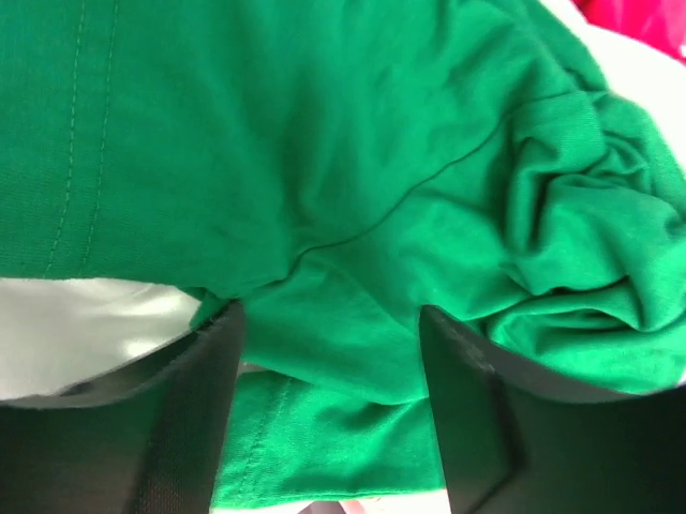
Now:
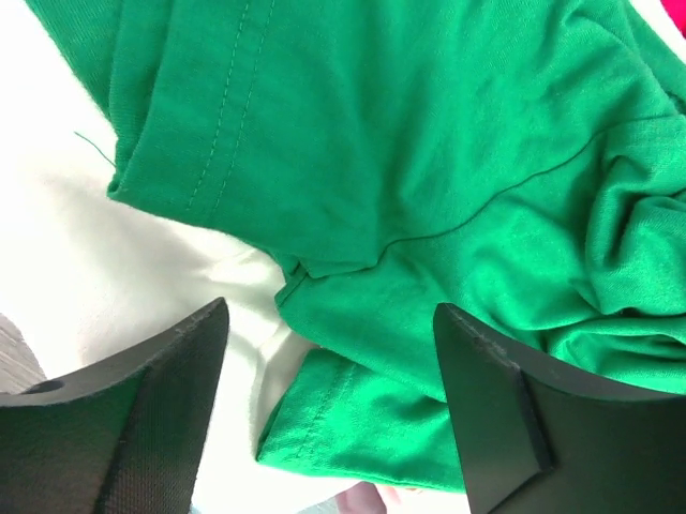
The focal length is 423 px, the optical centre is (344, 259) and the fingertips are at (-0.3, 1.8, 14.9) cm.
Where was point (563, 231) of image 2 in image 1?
[484, 219]
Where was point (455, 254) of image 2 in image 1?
[374, 255]
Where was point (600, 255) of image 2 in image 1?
[522, 240]
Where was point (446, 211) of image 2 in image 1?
[357, 213]
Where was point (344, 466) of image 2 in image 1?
[294, 490]
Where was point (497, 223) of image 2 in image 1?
[416, 218]
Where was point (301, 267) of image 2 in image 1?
[208, 291]
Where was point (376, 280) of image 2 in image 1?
[292, 292]
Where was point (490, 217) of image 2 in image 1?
[406, 214]
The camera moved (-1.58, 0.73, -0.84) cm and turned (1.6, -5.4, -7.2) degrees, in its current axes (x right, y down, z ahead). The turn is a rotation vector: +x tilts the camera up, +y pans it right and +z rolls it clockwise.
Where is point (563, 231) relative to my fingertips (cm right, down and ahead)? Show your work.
In image 1: (484, 219)
Lens distortion: small
With the camera's turn undone = (484, 219) rotated by (-1.6, 5.4, 7.2) degrees = (533, 251)
Shift in x = 533 - 563 = -30 px
Pixels from centre = 533 - 344 = 189 px
Depth = (focal length * move right - pixels from centre * move ahead) / shift = (423 * (-1.58) - 189 * (-0.84)) / (-30) = (-668.34 - (-158.76)) / (-30) = -509.58 / (-30) = 17.0 cm
Right of the camera = (x - centre x) * depth / focal length = (563 - 344) * 17.0 / 423 = 8.8 cm
Down from the camera = (y - centre y) * depth / focal length = (231 - 259) * 17.0 / 423 = -1.1 cm
Offset = (right, down, depth) - fingertips = (8.8, -1.1, 17.0) - (-0.3, 1.8, 14.9) = (9.1, -2.9, 2.1) cm
Between the fingers? no
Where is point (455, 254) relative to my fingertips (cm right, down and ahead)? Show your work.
In image 1: (374, 255)
Lens distortion: small
With the camera's turn undone = (374, 255) rotated by (-1.6, 5.4, 7.2) degrees = (414, 273)
Shift in x = 414 - 455 = -41 px
Pixels from centre = 414 - 344 = 70 px
Depth = (focal length * move right - pixels from centre * move ahead) / shift = (423 * (-1.58) - 70 * (-0.84)) / (-41) = (-668.34 - (-58.8)) / (-41) = -609.54 / (-41) = 14.9 cm
Right of the camera = (x - centre x) * depth / focal length = (455 - 344) * 14.9 / 423 = 3.9 cm
Down from the camera = (y - centre y) * depth / focal length = (254 - 259) * 14.9 / 423 = -0.2 cm
Offset = (right, down, depth) - fingertips = (3.9, -0.2, 14.9) - (-0.3, 1.8, 14.9) = (4.2, -2.0, 0.0) cm
Between the fingers? maybe
